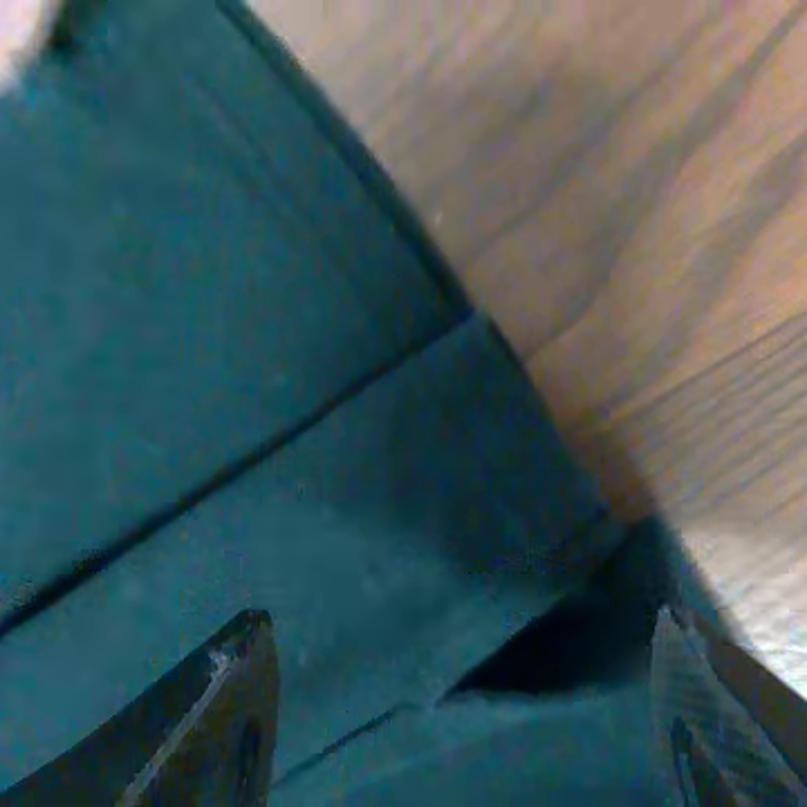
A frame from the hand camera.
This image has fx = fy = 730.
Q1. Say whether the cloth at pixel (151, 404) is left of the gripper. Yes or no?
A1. yes

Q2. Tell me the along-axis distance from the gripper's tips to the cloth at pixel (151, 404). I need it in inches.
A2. 3.3 inches

